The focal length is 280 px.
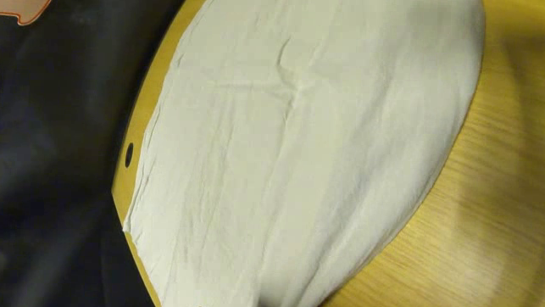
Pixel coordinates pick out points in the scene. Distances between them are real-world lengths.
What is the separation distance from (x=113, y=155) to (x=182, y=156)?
396 millimetres

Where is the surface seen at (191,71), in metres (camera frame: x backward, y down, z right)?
(-0.335, -0.126, -0.104)

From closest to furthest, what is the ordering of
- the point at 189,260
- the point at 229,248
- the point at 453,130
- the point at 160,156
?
the point at 453,130 < the point at 229,248 < the point at 189,260 < the point at 160,156

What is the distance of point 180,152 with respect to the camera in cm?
28.9

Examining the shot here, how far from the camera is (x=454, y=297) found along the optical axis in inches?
3.09

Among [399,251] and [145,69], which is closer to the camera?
[399,251]

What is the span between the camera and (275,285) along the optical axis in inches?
5.60

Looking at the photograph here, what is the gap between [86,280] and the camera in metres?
0.482

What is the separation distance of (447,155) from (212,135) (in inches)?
7.61

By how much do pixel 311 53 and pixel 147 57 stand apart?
0.537m

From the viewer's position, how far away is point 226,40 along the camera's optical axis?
28.1 cm

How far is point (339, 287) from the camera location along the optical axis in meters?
0.118

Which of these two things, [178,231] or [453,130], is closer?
[453,130]

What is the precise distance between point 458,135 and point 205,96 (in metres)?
0.240

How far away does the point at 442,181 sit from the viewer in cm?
10.0

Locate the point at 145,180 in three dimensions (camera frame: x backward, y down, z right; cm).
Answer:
(-37.7, 4.0, -19.2)

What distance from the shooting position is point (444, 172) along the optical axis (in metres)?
0.101

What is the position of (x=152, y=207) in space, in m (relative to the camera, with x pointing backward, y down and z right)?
(-0.327, 0.076, -0.158)

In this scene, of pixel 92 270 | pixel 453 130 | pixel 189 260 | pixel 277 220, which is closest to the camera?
pixel 453 130

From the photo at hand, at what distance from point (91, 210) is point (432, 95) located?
68.2cm

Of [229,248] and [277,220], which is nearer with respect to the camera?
[277,220]

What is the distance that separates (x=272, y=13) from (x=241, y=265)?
0.810ft

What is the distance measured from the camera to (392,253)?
0.107 meters
